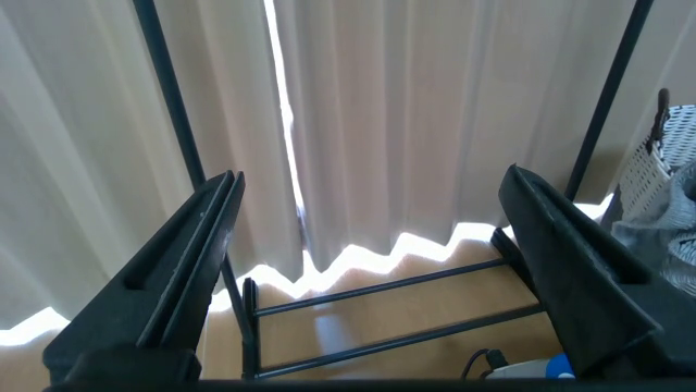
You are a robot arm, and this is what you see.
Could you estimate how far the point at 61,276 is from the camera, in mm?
Close to 869 mm.
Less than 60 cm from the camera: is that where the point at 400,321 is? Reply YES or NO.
NO
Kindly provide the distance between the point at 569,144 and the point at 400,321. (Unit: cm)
Straight line: 64.5 cm.
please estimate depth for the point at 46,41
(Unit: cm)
The depth is 56.6 cm.
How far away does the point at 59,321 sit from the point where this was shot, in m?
I'd say 0.939 m.
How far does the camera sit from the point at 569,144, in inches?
Close to 36.9 in.
